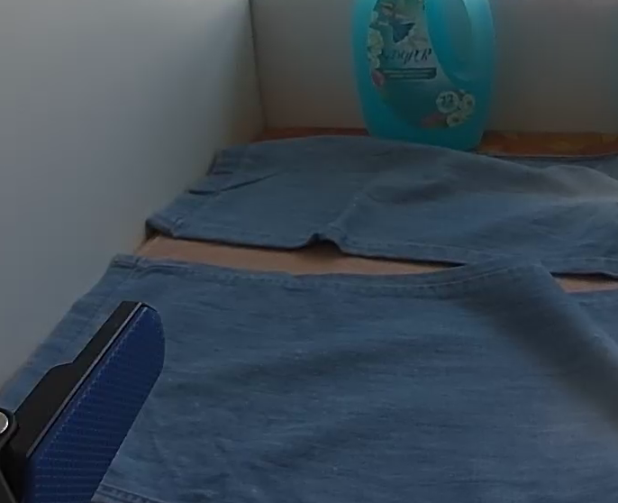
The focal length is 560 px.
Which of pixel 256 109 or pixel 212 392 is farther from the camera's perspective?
pixel 256 109

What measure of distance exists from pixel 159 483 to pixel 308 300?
0.590ft

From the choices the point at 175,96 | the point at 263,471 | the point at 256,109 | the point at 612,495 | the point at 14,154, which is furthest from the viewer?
the point at 256,109

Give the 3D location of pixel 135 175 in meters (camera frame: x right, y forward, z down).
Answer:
(-0.161, 0.488, -0.064)

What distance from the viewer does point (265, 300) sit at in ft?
1.361

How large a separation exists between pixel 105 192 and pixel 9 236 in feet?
0.374

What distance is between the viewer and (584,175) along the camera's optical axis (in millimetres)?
491

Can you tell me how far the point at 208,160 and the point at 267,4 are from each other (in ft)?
0.663

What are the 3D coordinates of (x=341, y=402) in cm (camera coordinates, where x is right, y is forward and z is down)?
(1.7, 32.5, 9.2)

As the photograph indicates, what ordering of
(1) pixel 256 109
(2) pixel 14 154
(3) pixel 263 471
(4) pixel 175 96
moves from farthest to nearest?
(1) pixel 256 109 > (4) pixel 175 96 > (2) pixel 14 154 > (3) pixel 263 471

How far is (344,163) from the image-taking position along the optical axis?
0.587 metres

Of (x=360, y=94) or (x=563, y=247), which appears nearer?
(x=563, y=247)

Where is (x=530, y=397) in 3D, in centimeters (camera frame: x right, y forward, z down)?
(12.6, 30.2, 9.1)

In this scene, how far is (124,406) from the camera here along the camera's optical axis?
0.338ft

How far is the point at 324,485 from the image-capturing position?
10.86 inches

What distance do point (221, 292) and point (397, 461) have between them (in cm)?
20.2

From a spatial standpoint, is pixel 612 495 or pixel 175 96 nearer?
pixel 612 495

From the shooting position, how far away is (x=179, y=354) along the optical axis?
37.5 centimetres

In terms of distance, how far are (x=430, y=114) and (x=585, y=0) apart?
0.696 ft

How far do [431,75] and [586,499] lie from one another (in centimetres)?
42.3

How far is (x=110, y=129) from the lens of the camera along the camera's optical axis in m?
0.445

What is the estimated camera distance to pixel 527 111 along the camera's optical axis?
584 mm

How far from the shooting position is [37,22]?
34.0 centimetres
